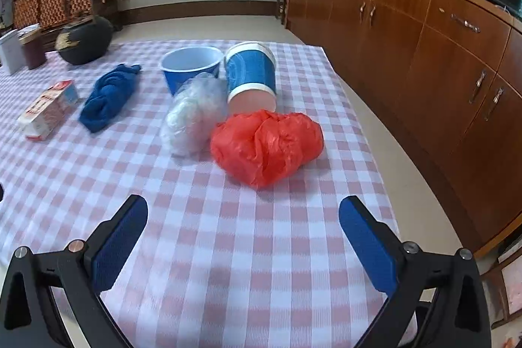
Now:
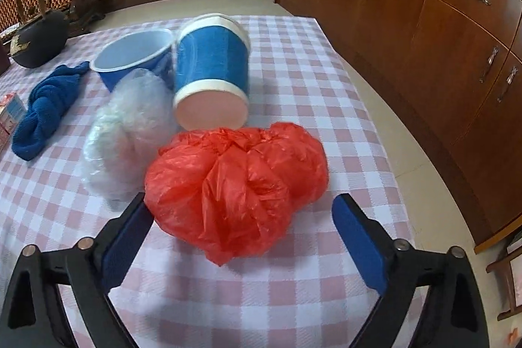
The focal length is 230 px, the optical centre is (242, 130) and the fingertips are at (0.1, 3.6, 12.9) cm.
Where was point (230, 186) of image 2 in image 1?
[270, 135]
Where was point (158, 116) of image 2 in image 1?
[219, 103]
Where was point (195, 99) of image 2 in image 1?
[246, 94]
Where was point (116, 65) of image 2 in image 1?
[181, 68]
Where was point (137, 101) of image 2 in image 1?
[206, 91]
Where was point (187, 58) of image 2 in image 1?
[238, 69]
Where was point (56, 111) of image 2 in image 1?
[121, 98]
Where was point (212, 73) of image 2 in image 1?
[256, 79]
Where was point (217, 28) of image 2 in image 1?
[257, 52]
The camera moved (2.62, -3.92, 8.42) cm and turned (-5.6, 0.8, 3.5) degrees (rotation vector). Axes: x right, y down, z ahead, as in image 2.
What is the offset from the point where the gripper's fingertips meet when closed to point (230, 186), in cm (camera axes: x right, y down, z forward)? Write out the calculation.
Same point in image 1: (270, 135)
Lens distortion: small
Without the rotation = (270, 135) rotated by (5.6, -0.8, -3.5) degrees = (266, 111)
Parallax in y = 111 - 186 = -75 px
Pixels from centre = 111 - 130 = -19 px
Depth = (focal length * move down - pixels from centre * move ahead) / parallax = (230 * (-3.92) - (-19) * 8.42) / (-75) = (-901.6 - (-159.98)) / (-75) = -741.62 / (-75) = 9.9 cm
Right of the camera = (x - centre x) * depth / focal length = (230 - 242) * 9.9 / 230 = -0.5 cm
Down from the camera = (y - centre y) * depth / focal length = (186 - 130) * 9.9 / 230 = 2.4 cm
From the fingertips = (right, down, depth) - fingertips = (-0.5, 2.4, 9.9) - (0.1, 3.6, 12.9) = (-0.6, -1.2, -3.0) cm
Between the fingers? no
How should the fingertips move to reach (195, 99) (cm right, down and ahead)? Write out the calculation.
Same point in image 1: (246, 94)
Lens distortion: small
Without the rotation = (246, 94) rotated by (5.6, -0.8, -3.5) degrees = (240, 70)
Parallax in x = 240 - 195 = 45 px
Pixels from centre = 240 - 242 = -2 px
Depth = (focal length * move right - pixels from centre * move ahead) / parallax = (230 * 2.62 - (-2) * 8.42) / 45 = (602.6 - (-16.84)) / 45 = 619.44 / 45 = 13.8 cm
Right of the camera = (x - centre x) * depth / focal length = (195 - 242) * 13.8 / 230 = -2.8 cm
Down from the camera = (y - centre y) * depth / focal length = (99 - 130) * 13.8 / 230 = -1.9 cm
From the fingertips = (right, down, depth) - fingertips = (-2.8, -1.9, 13.8) - (0.1, 3.6, 12.9) = (-2.9, -5.5, 0.9) cm
Between the fingers? no
